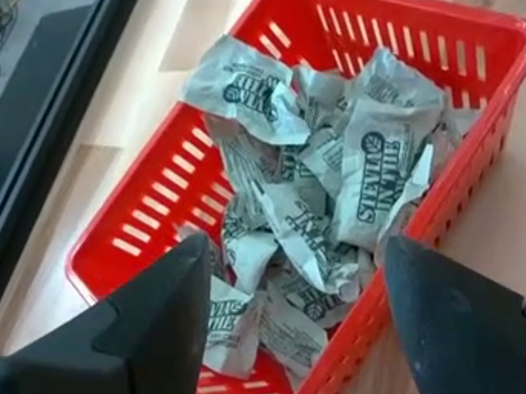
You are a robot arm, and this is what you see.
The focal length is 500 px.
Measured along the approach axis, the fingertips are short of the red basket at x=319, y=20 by 12.2 cm.
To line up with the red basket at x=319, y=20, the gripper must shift right.
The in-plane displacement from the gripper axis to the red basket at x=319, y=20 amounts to 1.7 cm right and 4.3 cm up.
